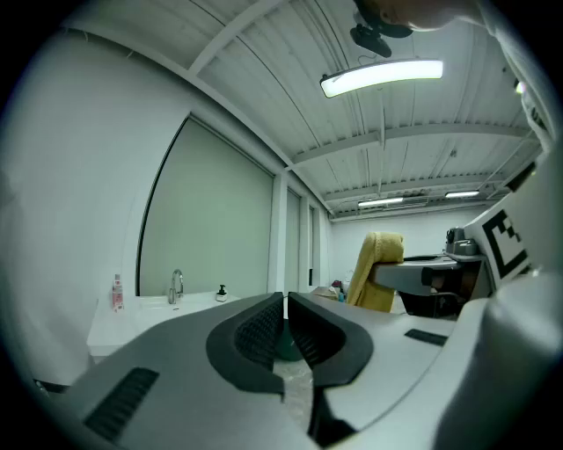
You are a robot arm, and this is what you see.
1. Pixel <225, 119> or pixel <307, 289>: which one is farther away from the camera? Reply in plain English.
Of pixel <225, 119> and pixel <307, 289>, the camera is farther from pixel <307, 289>.
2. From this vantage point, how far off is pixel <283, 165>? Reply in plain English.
The depth of pixel <283, 165> is 2.27 m.
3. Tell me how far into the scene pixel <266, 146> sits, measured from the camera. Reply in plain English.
The distance from the camera to pixel <266, 146> is 1.87 m.
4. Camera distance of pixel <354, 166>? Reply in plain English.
From where the picture was taken, pixel <354, 166> is about 2.38 m away.
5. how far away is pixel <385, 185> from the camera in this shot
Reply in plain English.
Seen from the camera, pixel <385, 185> lies at a depth of 2.79 m.
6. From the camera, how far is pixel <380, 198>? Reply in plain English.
Relative to the camera, pixel <380, 198> sits at a depth of 3.09 m.
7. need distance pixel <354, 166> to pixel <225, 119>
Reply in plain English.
The distance from pixel <354, 166> to pixel <225, 119> is 2.40 m.
